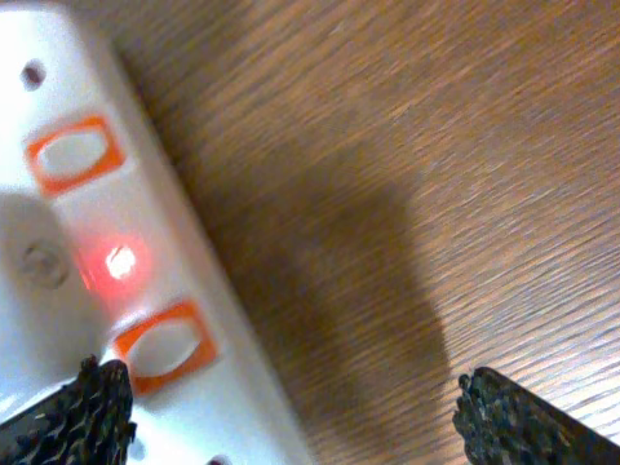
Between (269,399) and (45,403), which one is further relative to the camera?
(269,399)

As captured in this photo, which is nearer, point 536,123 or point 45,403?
point 45,403

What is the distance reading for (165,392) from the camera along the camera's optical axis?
0.095 m

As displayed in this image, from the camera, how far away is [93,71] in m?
0.108

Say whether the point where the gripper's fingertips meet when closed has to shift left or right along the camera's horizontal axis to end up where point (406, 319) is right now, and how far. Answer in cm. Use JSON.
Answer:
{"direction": "right", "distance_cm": 2.7}

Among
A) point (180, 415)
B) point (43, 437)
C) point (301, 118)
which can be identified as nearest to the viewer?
point (43, 437)

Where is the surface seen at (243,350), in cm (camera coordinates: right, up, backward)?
(-1.6, -2.9, -10.1)

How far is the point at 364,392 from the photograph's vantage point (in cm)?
11.2

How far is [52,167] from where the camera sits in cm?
10.3

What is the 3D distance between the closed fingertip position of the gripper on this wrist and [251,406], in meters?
0.013

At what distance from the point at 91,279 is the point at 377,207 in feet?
0.241

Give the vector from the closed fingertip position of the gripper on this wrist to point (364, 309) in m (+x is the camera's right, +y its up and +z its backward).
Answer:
(0.017, 0.014, -0.017)

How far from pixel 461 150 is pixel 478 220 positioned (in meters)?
0.018

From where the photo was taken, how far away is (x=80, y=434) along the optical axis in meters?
0.070

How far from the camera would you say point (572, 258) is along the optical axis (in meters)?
0.102

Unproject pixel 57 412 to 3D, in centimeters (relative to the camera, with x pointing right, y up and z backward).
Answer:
(-4.1, -2.9, -6.7)

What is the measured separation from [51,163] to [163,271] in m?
0.041

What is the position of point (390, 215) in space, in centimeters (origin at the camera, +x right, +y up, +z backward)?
(2.1, 0.5, -11.1)

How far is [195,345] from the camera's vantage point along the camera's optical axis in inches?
3.81

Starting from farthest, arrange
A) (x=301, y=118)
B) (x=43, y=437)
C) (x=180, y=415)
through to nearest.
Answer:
(x=301, y=118)
(x=180, y=415)
(x=43, y=437)

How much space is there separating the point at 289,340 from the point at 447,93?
0.256 feet

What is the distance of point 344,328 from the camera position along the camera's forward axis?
113 mm

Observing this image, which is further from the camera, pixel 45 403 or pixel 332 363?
pixel 332 363

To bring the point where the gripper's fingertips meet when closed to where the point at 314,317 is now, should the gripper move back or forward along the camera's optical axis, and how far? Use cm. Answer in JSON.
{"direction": "forward", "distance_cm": 2.0}

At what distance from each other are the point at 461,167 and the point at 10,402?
0.111 meters

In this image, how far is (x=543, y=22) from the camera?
0.105 metres

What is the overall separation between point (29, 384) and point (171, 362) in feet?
0.092
